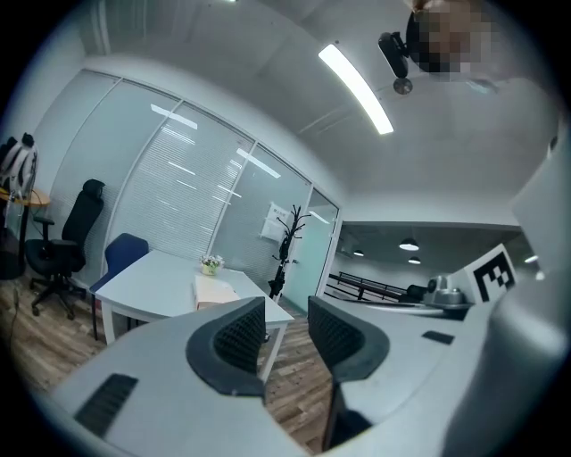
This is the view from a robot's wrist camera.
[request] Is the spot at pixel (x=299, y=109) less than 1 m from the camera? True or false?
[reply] false
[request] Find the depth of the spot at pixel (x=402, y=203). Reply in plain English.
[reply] Its depth is about 1.80 m.
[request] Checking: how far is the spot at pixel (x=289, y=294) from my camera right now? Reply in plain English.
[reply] About 2.52 m from the camera.
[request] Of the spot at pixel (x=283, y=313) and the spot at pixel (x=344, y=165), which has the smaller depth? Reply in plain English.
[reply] I'd say the spot at pixel (x=283, y=313).
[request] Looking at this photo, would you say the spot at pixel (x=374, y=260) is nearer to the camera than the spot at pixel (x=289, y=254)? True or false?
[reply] false
